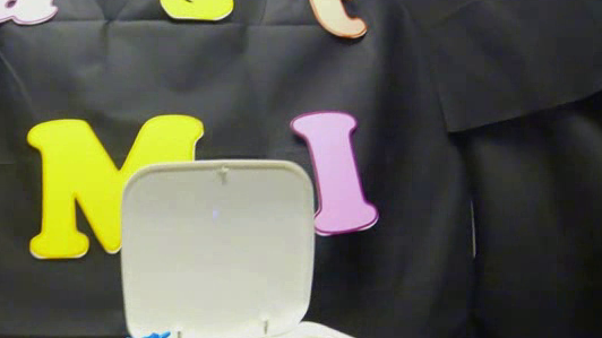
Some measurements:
depth to the spot at x=84, y=8 (m): 0.638
farther of the spot at x=357, y=45 and the spot at x=238, y=295: spot at x=357, y=45
the spot at x=79, y=180 distance from lens (m): 0.541
